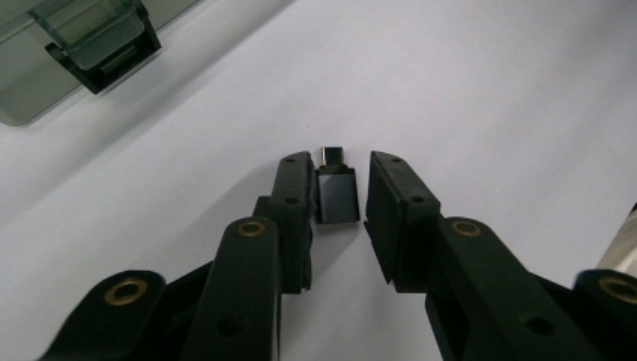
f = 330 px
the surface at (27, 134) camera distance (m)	0.10
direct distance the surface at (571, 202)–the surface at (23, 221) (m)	0.20
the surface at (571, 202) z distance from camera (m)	0.13
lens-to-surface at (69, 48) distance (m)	0.08
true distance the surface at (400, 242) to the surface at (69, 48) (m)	0.09
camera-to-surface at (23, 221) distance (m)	0.10
